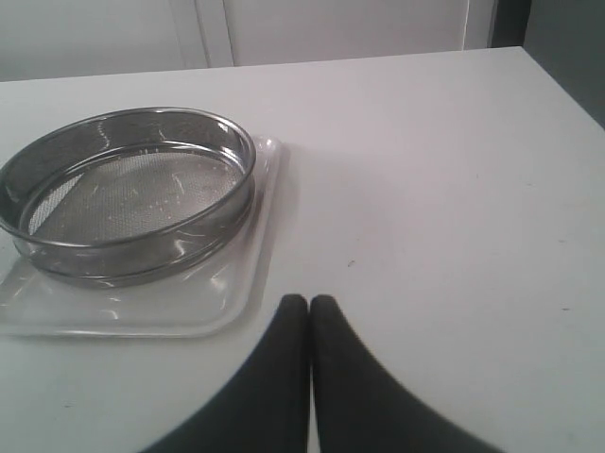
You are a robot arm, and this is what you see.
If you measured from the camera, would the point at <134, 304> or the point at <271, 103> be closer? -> The point at <134, 304>, it seems.
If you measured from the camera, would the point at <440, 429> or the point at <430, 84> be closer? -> The point at <440, 429>, it seems.
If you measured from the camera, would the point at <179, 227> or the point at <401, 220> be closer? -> The point at <179, 227>, it seems.
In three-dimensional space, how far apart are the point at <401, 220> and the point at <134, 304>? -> Roughly 21.4 centimetres.
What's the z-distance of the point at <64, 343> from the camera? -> It's about 30.7 centimetres away.
